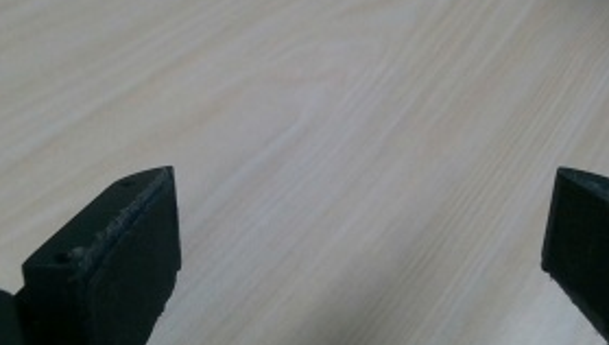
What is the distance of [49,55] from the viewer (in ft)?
0.66

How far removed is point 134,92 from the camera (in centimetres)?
19.5

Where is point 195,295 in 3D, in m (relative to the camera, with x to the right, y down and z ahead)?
(-0.035, 0.039, 0.152)

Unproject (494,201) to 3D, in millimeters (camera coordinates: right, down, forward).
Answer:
(73, 11, 180)

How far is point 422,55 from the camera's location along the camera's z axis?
22.0cm

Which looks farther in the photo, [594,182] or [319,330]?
[319,330]

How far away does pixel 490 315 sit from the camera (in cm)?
15.5

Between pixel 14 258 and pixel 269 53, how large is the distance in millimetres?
126

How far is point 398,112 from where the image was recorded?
0.656 feet

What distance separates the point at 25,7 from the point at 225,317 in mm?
172

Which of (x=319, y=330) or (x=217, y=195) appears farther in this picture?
(x=217, y=195)

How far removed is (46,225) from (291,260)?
0.08 meters

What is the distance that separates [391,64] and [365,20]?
1.20 inches

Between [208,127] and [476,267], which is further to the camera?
[208,127]

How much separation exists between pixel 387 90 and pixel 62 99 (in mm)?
134

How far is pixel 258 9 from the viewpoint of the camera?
0.749 feet

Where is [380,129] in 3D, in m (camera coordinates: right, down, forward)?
(0.031, -0.018, 0.194)

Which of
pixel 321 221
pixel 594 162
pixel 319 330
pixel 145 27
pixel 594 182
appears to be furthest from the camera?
pixel 145 27

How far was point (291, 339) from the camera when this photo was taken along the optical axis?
5.80 inches

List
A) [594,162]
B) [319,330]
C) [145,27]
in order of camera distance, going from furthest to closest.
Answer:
1. [145,27]
2. [594,162]
3. [319,330]

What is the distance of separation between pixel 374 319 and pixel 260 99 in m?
0.10

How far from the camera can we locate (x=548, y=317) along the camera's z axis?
15.6 cm

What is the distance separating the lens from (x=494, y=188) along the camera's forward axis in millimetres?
183
